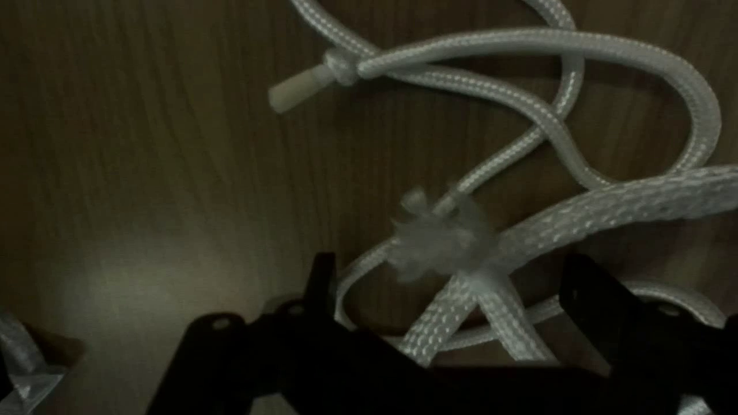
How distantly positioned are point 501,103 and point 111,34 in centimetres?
13.4

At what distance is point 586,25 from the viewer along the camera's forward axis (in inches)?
5.18

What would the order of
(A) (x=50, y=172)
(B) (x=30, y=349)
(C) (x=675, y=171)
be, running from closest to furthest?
(C) (x=675, y=171) < (A) (x=50, y=172) < (B) (x=30, y=349)

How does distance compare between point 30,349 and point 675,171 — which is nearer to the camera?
point 675,171

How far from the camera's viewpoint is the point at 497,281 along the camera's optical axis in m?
0.14

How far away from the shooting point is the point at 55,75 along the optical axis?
15.0 cm

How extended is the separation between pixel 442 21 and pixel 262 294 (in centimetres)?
12.7

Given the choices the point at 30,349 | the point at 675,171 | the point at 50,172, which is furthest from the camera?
the point at 30,349

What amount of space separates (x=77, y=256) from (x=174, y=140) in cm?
7.3

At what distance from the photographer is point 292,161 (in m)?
0.16

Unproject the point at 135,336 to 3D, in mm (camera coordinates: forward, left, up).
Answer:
(195, 109, -59)

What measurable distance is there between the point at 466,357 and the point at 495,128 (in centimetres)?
10.2

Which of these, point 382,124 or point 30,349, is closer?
point 382,124

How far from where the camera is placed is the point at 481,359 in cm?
18.7

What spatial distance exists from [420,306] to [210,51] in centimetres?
12.5

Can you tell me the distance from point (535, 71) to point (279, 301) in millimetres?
133

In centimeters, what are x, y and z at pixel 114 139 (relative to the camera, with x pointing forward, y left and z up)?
(15.8, 9.6, 2.6)

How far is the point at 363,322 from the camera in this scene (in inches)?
7.21

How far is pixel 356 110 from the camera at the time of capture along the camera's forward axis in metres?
0.15

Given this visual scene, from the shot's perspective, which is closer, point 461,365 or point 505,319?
point 505,319

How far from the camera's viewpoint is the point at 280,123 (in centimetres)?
15.1

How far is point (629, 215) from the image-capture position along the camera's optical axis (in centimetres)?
13.7

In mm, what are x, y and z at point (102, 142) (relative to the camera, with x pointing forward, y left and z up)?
(158, 100, 25)
